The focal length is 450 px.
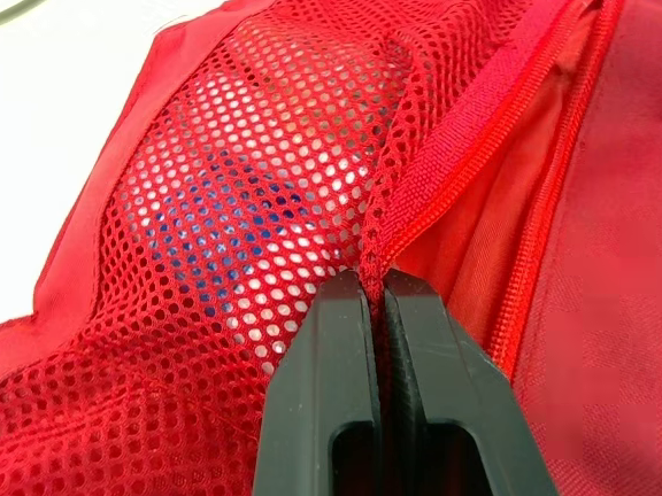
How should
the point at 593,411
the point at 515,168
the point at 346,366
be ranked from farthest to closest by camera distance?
1. the point at 515,168
2. the point at 593,411
3. the point at 346,366

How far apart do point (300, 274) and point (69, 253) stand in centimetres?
7.0

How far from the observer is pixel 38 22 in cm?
25.6

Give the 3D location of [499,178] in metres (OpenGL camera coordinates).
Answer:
(0.043, 0.018, -0.114)

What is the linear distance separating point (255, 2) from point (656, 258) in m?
0.14

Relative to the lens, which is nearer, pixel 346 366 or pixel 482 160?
pixel 346 366

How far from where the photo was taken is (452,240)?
0.11 metres

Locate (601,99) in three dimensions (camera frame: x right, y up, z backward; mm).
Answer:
(76, 42, -126)

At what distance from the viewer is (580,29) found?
13.6 centimetres

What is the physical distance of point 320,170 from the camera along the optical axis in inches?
4.11

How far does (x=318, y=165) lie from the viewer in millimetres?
105

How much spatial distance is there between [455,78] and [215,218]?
0.220ft

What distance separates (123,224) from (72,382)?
38mm

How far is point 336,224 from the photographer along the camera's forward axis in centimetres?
10.0

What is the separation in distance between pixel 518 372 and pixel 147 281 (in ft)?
0.27

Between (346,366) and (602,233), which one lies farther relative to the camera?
(602,233)

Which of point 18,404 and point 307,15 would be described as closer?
point 18,404

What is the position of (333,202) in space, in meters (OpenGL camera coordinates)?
(0.001, 0.010, -0.102)

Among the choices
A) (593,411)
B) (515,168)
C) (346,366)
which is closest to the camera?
(346,366)

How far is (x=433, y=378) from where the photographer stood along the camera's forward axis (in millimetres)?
62

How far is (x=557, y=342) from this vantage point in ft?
0.30

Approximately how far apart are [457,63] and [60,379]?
0.379ft

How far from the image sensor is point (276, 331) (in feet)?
0.30
